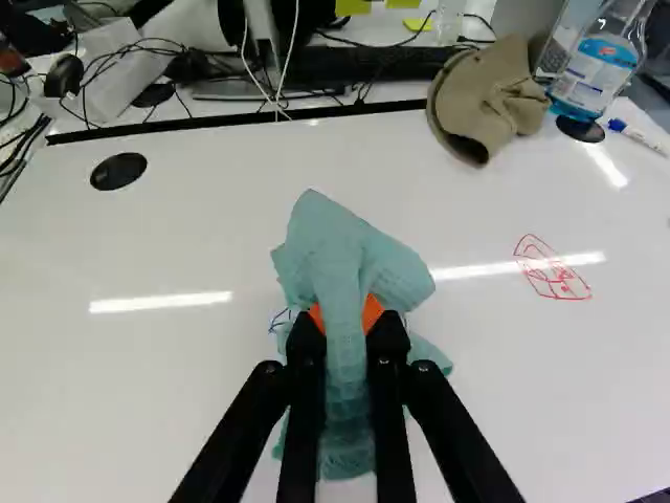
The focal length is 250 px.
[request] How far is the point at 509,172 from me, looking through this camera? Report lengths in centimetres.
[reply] 40 centimetres
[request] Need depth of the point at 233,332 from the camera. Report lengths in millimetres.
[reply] 281 millimetres
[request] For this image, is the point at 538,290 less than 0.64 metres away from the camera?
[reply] yes
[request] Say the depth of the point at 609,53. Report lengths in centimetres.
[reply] 38 centimetres
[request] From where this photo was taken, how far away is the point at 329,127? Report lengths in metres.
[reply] 0.46 metres
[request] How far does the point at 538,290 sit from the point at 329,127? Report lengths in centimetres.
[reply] 42 centimetres
